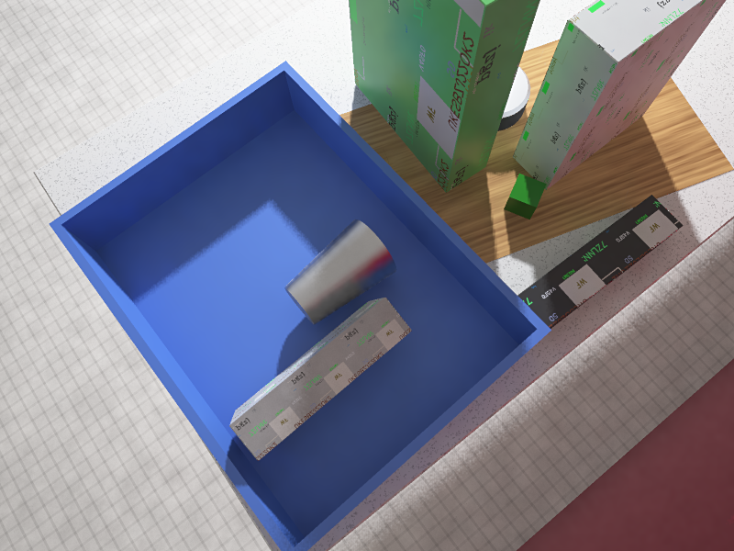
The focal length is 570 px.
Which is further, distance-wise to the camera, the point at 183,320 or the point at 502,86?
the point at 183,320

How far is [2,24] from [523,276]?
184.1 centimetres

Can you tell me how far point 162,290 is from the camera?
615mm

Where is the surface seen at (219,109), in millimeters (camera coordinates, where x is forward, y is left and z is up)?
(604, 157, 177)

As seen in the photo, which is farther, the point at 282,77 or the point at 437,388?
the point at 282,77

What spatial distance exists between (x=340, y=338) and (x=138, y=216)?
299 millimetres

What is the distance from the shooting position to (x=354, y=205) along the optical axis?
64.2cm

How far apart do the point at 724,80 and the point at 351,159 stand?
0.465 metres

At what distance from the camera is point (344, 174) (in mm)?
655

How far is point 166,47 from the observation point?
1658mm

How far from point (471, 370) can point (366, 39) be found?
1.183 feet

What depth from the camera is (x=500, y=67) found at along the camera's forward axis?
473 millimetres

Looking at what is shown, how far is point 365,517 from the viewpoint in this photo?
53.7 cm

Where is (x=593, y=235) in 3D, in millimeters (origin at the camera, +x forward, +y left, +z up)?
(624, -250, 44)

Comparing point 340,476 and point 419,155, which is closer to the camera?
point 340,476

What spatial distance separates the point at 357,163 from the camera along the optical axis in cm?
62.3

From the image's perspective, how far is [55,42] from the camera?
5.501 feet
